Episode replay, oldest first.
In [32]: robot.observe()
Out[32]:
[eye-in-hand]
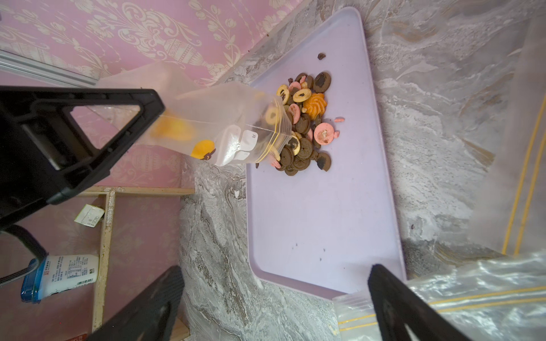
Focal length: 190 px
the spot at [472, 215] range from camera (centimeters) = 18
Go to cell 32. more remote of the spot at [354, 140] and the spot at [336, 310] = spot at [354, 140]
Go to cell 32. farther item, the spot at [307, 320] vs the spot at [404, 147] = spot at [307, 320]
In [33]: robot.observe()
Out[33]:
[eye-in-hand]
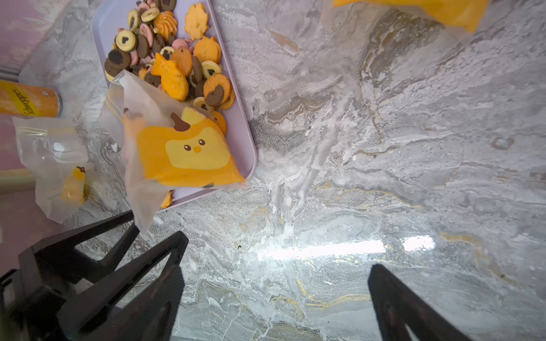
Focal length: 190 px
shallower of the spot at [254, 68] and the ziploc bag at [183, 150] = ziploc bag at [183, 150]
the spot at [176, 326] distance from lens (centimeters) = 39
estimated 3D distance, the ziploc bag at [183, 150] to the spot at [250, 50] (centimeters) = 16
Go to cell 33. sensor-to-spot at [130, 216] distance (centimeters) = 20
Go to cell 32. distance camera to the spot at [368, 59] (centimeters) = 25
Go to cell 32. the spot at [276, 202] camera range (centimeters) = 36
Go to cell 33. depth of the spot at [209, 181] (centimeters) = 21
